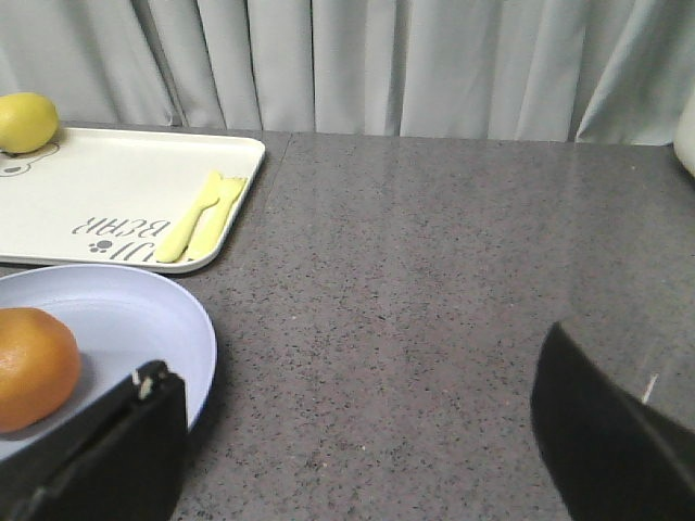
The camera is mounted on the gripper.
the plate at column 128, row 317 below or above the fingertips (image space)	above
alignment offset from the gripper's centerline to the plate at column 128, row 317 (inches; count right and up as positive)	(-6.4, -4.5)
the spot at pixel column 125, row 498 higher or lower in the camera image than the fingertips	lower
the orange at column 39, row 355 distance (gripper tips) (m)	0.262
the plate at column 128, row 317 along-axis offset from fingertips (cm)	25.3
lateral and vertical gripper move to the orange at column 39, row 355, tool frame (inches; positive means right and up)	(-7.0, -3.7)
